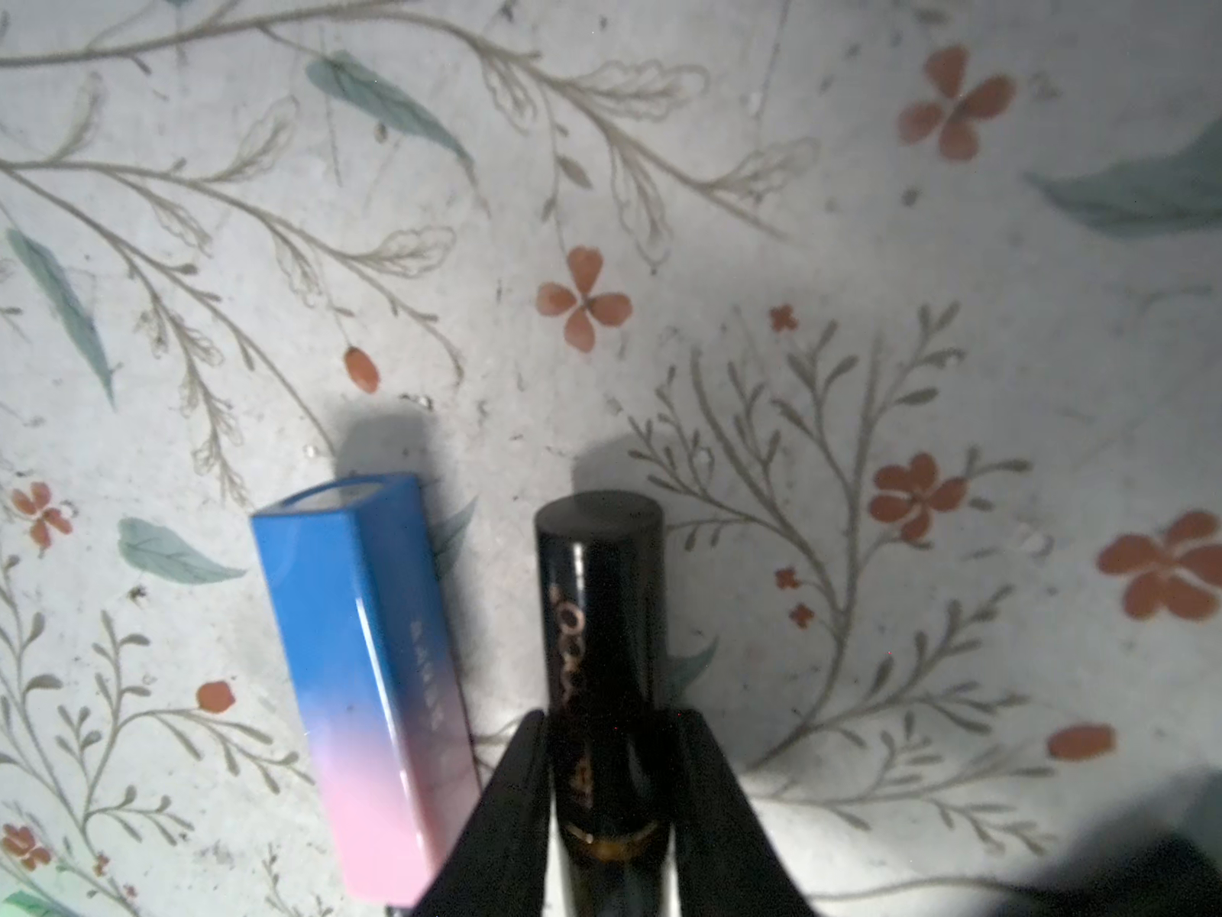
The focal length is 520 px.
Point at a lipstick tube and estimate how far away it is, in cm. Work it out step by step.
Pixel: (613, 861)
Opposite edges: (550, 706), (666, 703)
Span in the image = √((666 - 550)² + (706 - 703)²) = 116 px
Real span ≈ 1.8 cm
Depth = focal length · real span / span in the image = 520 · 1.8 / 116 = 8.1 cm
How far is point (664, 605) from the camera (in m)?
0.080
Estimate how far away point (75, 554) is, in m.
0.113
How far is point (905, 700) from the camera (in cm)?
8.5
